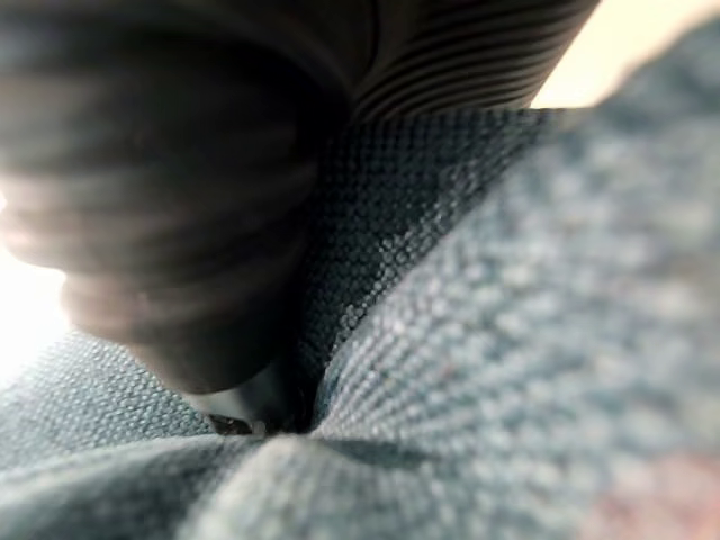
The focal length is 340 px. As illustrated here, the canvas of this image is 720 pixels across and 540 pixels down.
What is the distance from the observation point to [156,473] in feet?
0.15

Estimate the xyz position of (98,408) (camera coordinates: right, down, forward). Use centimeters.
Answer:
(-6.3, 3.1, 8.5)

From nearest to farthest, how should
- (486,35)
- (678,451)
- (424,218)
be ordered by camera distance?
(678,451) < (424,218) < (486,35)

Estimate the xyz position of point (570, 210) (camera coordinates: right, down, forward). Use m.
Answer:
(0.054, -0.018, 0.084)

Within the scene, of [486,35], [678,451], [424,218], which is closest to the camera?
[678,451]

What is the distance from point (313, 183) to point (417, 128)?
0.02 meters

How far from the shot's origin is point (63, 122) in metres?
0.04

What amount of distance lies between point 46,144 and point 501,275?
2.81 inches

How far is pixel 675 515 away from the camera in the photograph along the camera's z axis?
1.34 inches

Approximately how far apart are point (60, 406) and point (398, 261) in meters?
0.09

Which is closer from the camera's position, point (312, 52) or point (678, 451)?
point (678, 451)

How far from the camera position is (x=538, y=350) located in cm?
5.9

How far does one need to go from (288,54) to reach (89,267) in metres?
0.06

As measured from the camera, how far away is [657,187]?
71 millimetres

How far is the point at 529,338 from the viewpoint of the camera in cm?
6.0

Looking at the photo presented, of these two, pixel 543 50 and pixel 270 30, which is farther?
pixel 543 50

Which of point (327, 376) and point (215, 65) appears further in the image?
point (327, 376)

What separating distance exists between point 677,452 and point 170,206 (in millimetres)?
61

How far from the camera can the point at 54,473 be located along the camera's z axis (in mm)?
44

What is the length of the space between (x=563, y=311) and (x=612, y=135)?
49 mm

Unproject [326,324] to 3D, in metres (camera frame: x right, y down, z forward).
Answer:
(-0.004, 0.007, 0.061)

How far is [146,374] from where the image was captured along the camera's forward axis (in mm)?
87

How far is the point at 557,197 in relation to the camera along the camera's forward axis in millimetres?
88
